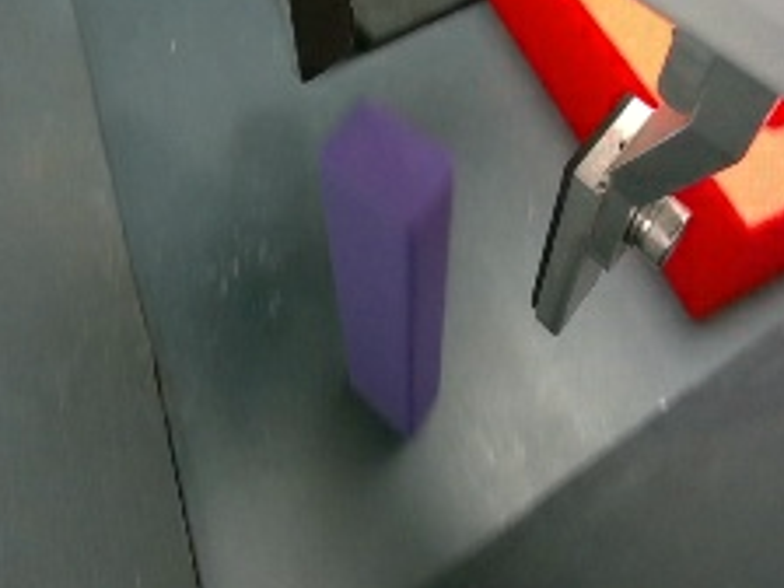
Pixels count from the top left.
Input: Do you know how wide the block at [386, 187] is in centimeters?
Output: 3.4 centimetres, roughly.
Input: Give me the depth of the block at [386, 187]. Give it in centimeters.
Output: Close to 13.6 centimetres.
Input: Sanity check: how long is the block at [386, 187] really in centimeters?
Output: Around 9.8 centimetres long.
